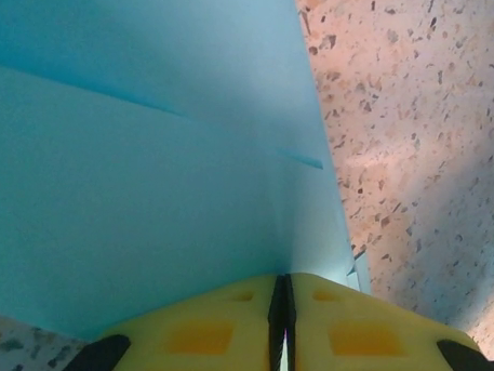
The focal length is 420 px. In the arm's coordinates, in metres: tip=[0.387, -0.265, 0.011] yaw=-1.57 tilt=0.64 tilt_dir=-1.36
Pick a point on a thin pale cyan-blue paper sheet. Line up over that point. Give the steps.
Thin pale cyan-blue paper sheet: pixel (130, 159)
Going straight down, the gripper lands at: (280, 290)
Offset right in the image ≈ -0.028 m
Offset up in the image ≈ 0.039 m
Image right, in the arm's axes = (cos(yaw), sin(yaw)) = (cos(-1.57), sin(-1.57)) = (0.001, -1.000)
Image up, in the arm's axes = (-sin(yaw), cos(yaw)) = (1.000, 0.001)
Move = offset right × image right + offset up × image up = -0.028 × (0.001, -1.000) + 0.039 × (1.000, 0.001) = (0.039, 0.028) m
Target = tip + move = (0.387, -0.265) + (0.039, 0.028) = (0.426, -0.237) m
Distance to move = √(0.039² + 0.028²) = 0.048 m
Already lined up (within 0.02 m)? 0.048 ≥ 0.02, so no
